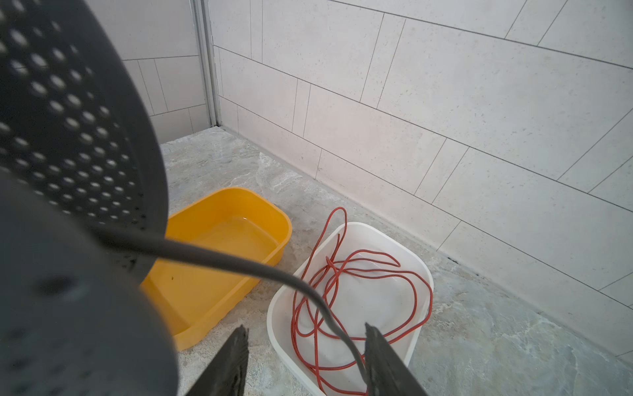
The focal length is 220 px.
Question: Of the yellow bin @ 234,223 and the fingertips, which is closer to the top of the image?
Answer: the yellow bin @ 234,223

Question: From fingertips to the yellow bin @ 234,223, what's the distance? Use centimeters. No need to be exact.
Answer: 36

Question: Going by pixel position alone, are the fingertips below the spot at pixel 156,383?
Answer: no

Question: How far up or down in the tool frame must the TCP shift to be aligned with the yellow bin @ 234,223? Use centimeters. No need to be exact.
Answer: down 12

